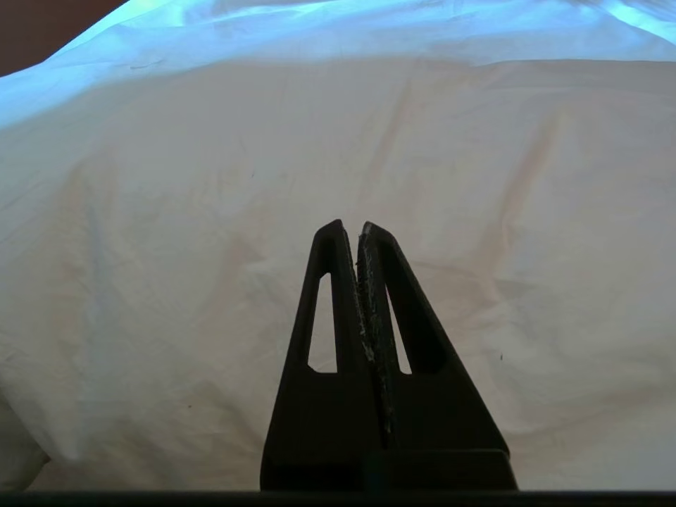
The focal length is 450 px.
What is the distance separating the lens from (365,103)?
0.37 metres

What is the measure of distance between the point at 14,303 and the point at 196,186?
5.91 inches

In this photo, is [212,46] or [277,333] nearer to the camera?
[277,333]

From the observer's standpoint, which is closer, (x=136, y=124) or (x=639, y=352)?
(x=639, y=352)

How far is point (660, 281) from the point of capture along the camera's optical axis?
0.28 metres

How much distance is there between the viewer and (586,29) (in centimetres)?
54.7

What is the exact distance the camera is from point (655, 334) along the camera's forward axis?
0.27 metres

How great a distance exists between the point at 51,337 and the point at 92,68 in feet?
0.82

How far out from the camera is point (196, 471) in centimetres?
31.6

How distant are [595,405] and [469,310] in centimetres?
9.1

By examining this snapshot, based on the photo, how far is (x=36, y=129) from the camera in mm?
356

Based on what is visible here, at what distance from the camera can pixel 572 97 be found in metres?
0.38

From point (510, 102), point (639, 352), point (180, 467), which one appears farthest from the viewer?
point (510, 102)

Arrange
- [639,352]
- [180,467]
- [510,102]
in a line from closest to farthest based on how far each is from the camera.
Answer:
1. [639,352]
2. [180,467]
3. [510,102]

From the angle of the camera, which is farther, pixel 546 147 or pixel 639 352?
pixel 546 147

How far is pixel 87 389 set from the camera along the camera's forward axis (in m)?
0.31

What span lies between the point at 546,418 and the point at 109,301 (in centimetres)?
29.2

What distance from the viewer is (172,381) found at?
11.71 inches

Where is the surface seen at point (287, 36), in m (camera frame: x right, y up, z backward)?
(-0.051, 0.214, -0.449)

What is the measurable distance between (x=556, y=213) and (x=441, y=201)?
7.7 centimetres

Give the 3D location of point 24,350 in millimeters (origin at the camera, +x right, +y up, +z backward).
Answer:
(-219, -67, -307)

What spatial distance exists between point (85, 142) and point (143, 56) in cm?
13.2

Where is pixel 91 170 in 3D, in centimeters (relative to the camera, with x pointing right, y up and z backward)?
(-17.7, 6.0, -31.9)
